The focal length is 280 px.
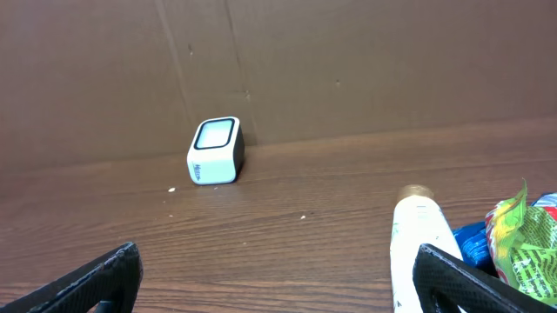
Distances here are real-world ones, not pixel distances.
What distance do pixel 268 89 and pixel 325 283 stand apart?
1.360 ft

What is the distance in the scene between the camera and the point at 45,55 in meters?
0.645

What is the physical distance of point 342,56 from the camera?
0.546 meters

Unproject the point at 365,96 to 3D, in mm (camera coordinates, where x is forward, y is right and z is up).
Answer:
(572, 181, 118)

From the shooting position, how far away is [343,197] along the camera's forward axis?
41.8 cm

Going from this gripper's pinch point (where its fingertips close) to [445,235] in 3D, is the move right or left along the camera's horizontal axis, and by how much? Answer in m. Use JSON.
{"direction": "right", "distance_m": 0.158}

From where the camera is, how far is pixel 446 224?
0.281 m

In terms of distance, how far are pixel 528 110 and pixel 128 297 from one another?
2.299 ft

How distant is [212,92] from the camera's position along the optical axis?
2.032ft

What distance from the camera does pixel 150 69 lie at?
0.621m

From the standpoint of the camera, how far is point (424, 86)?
1.787 ft

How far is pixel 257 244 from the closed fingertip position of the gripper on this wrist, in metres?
0.281

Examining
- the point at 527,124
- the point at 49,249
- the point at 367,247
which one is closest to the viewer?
the point at 367,247

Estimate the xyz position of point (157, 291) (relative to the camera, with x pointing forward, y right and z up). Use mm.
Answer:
(322, -137, -157)

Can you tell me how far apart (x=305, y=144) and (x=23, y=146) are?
781 mm

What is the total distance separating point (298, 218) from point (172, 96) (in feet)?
1.387

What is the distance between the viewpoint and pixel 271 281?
30.8 centimetres

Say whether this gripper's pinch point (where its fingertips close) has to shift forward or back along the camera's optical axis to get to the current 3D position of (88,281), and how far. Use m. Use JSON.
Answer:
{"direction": "back", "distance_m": 0.025}

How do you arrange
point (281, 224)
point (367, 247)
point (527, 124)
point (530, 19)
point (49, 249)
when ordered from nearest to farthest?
point (367, 247), point (281, 224), point (49, 249), point (530, 19), point (527, 124)

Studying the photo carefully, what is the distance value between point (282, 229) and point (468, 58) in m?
0.461

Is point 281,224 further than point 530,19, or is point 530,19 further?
point 530,19

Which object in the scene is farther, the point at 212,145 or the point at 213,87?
the point at 213,87

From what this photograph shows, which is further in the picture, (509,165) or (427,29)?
(427,29)

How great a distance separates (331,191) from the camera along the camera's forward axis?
437 mm

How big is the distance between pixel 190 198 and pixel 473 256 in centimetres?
40.7

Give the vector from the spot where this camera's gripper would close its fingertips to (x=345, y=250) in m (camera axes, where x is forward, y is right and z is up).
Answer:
(0.232, 0.080, -0.076)

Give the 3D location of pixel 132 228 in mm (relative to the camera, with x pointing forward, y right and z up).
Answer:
(446, -227, -116)
